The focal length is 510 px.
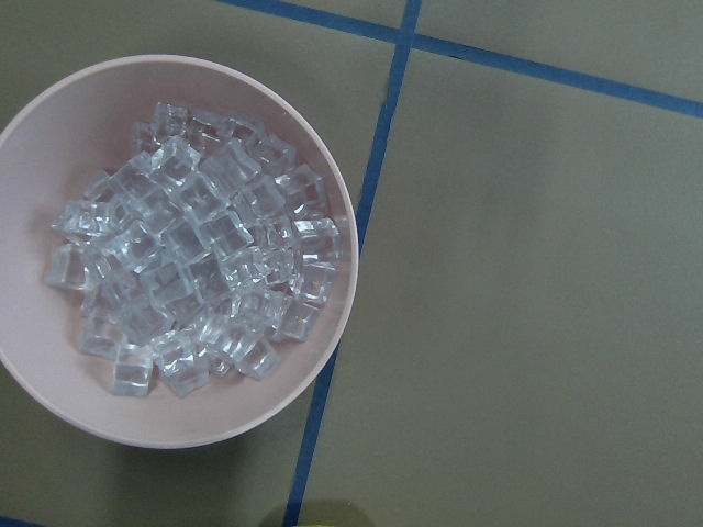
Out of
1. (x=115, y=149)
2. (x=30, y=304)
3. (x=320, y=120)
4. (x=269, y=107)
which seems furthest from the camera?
(x=320, y=120)

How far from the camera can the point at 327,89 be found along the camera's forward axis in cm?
34.9

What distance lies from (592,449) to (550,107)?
244mm

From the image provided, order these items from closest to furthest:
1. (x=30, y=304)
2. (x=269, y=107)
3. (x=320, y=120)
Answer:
1. (x=269, y=107)
2. (x=30, y=304)
3. (x=320, y=120)

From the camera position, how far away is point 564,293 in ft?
1.17

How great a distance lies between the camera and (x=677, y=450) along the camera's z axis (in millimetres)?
363

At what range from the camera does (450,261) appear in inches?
13.98

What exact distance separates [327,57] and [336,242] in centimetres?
13.8

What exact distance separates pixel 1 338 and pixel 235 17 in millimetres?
246

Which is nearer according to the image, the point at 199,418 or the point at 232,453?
the point at 199,418

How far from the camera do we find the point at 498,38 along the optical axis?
346 millimetres

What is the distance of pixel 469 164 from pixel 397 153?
5.1 centimetres

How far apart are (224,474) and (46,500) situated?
0.13 metres

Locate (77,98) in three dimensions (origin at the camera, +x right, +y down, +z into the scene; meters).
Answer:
(-0.144, -0.086, 0.265)

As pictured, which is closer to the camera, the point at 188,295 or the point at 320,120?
the point at 188,295

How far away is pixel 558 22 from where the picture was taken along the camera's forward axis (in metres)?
0.35

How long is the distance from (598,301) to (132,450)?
347 millimetres

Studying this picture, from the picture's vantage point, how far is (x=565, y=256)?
0.35 meters

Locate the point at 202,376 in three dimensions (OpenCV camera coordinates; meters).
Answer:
(-0.091, 0.070, 0.309)

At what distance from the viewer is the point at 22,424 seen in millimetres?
362

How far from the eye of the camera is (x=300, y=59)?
0.35 metres

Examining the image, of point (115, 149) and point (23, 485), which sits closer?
point (115, 149)

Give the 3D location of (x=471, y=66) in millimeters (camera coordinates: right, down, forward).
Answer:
(81, -134, 348)
